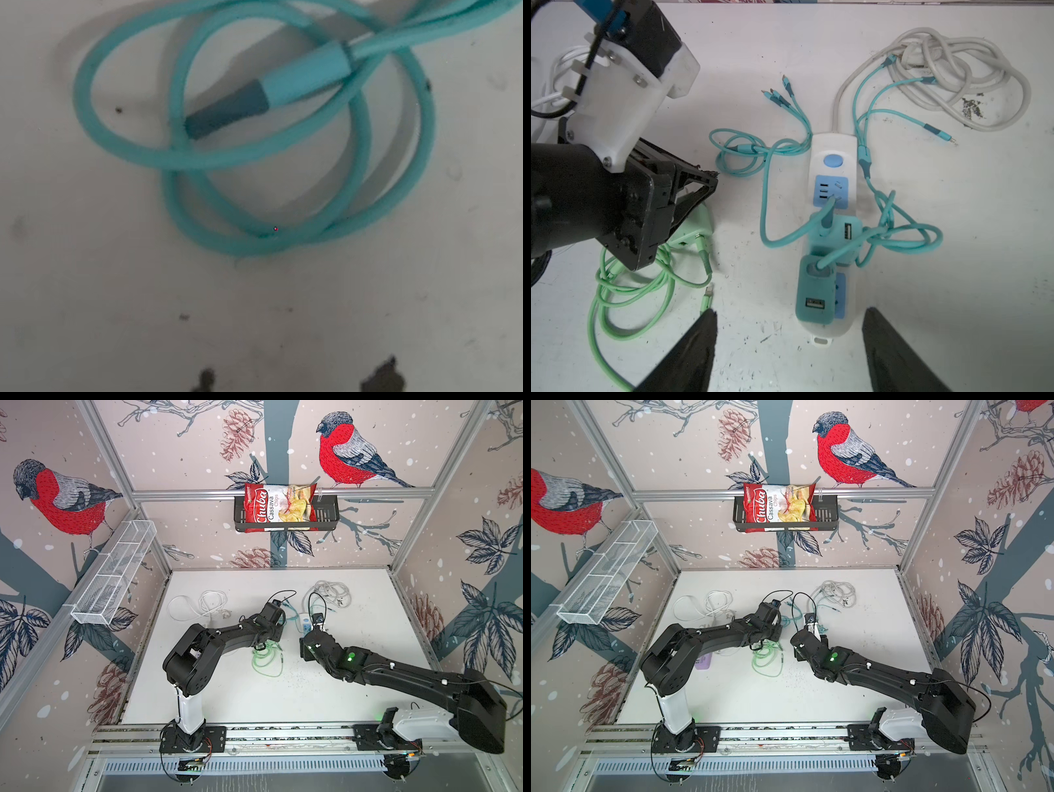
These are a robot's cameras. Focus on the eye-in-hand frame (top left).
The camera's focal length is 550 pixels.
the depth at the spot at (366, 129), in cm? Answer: 13.0cm from the camera.
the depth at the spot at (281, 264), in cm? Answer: 13.2cm from the camera.
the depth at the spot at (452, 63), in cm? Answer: 13.2cm from the camera.
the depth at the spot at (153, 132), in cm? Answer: 13.3cm from the camera.
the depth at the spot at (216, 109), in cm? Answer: 12.6cm from the camera.
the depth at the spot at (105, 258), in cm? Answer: 13.3cm from the camera.
